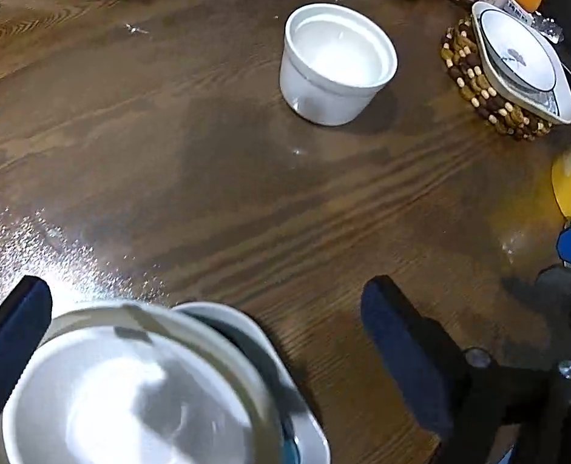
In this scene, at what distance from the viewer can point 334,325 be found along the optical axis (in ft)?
0.777

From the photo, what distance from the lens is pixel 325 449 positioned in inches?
7.33

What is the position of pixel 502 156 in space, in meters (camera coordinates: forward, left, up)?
(0.322, -0.221, 0.063)

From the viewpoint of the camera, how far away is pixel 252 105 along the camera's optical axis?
0.892ft

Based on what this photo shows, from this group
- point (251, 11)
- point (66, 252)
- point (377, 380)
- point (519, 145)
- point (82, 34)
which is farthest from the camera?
point (519, 145)

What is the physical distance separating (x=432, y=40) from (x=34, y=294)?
1.388 ft

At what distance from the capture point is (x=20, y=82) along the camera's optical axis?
23.2 centimetres

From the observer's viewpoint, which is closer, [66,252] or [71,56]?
[66,252]

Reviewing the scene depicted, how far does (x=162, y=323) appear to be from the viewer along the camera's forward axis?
14.8 cm

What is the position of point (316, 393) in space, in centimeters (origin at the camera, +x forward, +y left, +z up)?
(22.1, -2.3, -10.3)

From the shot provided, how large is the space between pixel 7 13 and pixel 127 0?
134 mm

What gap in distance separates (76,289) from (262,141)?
0.164 m

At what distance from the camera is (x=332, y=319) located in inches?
9.35

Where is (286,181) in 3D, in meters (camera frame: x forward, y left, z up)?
(0.259, -0.001, 0.035)

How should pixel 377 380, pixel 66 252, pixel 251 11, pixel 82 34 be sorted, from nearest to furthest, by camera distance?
pixel 66 252 < pixel 377 380 < pixel 82 34 < pixel 251 11

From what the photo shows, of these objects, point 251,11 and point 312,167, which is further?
point 251,11

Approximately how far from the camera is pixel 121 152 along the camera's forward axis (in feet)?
0.776

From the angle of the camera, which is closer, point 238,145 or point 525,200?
point 238,145

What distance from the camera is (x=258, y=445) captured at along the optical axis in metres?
0.141

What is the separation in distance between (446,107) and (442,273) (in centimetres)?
16.1

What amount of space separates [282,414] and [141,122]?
0.218 metres

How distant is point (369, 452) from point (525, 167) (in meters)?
0.301

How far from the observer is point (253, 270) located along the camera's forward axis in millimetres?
235
